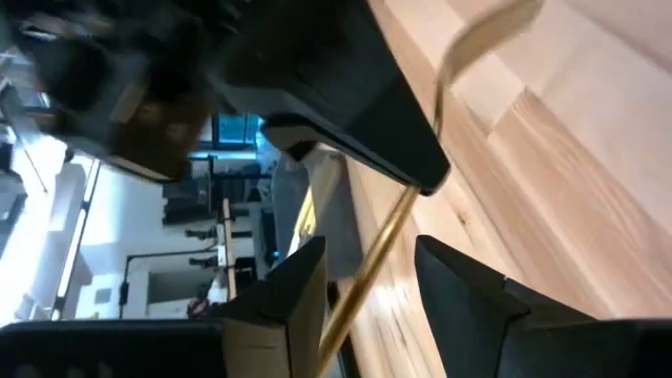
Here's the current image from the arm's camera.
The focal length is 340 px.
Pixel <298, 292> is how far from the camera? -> ~6.9 centimeters.
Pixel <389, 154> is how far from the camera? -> ~11.2 centimeters.
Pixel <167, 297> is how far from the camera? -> ~376.5 centimeters.
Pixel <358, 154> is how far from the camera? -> ~12.5 centimeters.
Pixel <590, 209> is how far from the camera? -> ~17.1 centimeters.
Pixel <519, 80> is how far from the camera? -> ~20.8 centimeters.
